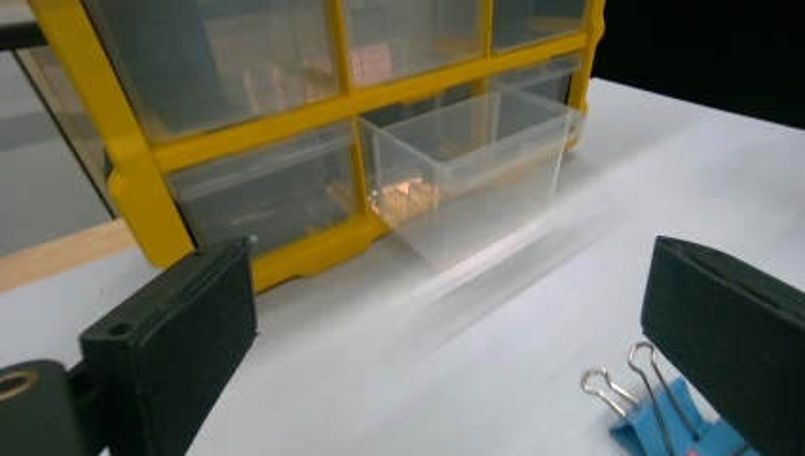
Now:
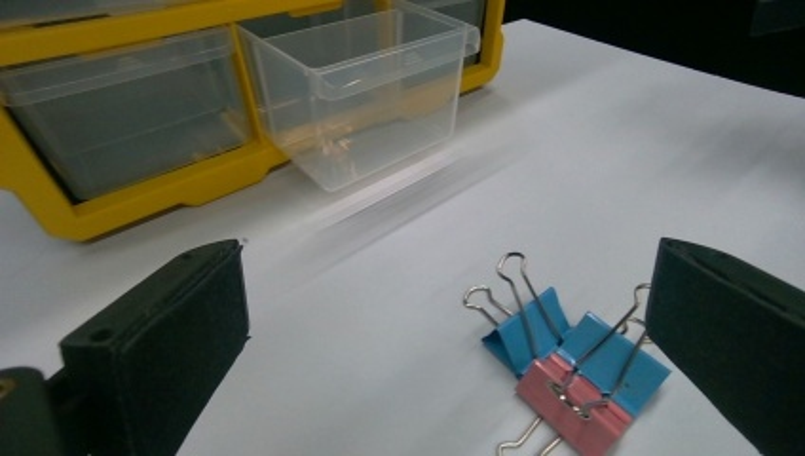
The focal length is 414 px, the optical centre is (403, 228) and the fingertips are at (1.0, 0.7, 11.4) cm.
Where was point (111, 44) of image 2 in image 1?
[259, 142]
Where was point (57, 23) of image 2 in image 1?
[222, 129]
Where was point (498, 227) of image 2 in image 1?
[604, 304]
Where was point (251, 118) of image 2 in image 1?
[360, 195]
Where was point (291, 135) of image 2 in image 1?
[395, 212]
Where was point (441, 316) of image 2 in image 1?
[560, 400]
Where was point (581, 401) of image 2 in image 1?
out of view
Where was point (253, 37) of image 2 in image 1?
[373, 127]
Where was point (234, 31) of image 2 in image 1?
[355, 122]
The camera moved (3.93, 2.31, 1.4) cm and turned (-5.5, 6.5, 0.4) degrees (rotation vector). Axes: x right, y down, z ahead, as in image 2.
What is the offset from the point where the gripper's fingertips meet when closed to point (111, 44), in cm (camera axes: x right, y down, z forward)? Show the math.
In image 1: (259, 142)
Lens distortion: small
With the camera's turn undone = (259, 142) rotated by (5.5, -6.5, -0.4) degrees = (199, 95)
Shift in x = 199 - 111 = 88 px
Pixels from centre = 199 - 403 = -204 px
Depth = (focal length · move right - pixels from centre · move ahead) / shift = (414 · 3.93 - (-204) · 1.4) / 88 = (1627.02 - (-285.6)) / 88 = 1912.62 / 88 = 21.7 cm
Right of the camera ≈ -15.5 cm
Down from the camera ≈ -9.8 cm
Offset = (right, down, depth) - fingertips = (-15.5, -9.8, 21.7) - (1.0, 0.7, 11.4) = (-16.5, -10.5, 10.3) cm
If I closed now, would that point be between the fingertips? no
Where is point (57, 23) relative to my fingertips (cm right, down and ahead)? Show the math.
In image 1: (222, 129)
Lens distortion: small
With the camera's turn undone = (222, 129) rotated by (5.5, -6.5, -0.4) degrees = (155, 80)
Shift in x = 155 - 57 = 98 px
Pixels from centre = 155 - 403 = -248 px
Depth = (focal length · move right - pixels from centre · move ahead) / shift = (414 · 3.93 - (-248) · 1.4) / 98 = (1627.02 - (-347.2)) / 98 = 1974.22 / 98 = 20.1 cm
Right of the camera ≈ -16.9 cm
Down from the camera ≈ -10.1 cm
Offset = (right, down, depth) - fingertips = (-16.9, -10.1, 20.1) - (1.0, 0.7, 11.4) = (-17.9, -10.8, 8.7) cm
If I closed now, would that point be between the fingertips? no
